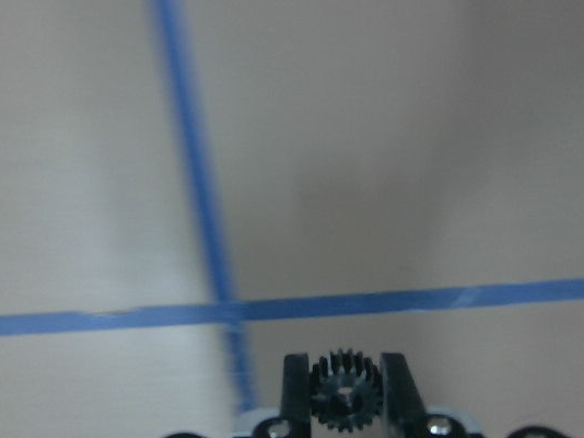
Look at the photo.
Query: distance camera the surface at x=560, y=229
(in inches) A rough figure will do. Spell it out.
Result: nine inches
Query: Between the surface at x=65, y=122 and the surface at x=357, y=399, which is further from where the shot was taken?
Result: the surface at x=65, y=122
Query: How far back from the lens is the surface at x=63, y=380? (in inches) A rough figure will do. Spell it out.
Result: ten inches
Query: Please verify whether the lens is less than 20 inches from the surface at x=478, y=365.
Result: yes
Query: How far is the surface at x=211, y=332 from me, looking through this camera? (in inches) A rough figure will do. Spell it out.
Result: ten inches
